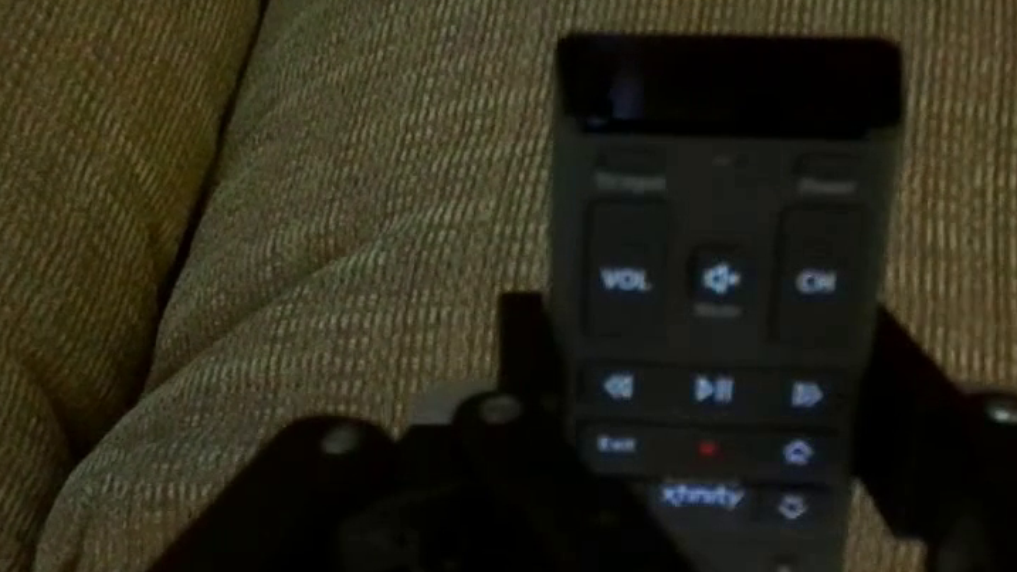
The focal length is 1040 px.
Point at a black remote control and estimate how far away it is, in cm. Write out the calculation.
Pixel: (728, 134)
Endpoints: (550, 311), (872, 320)
Size in pixels = sqrt((872 - 550)^2 + (320 - 311)^2) = 322 px
True size: about 4.4 cm
Distance from the camera = focal length * true size / size in pixels = 1040 * 4.4 / 322 = 14.2 cm
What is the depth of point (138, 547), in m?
0.301
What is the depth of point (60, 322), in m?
0.351
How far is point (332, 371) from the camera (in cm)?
30.5
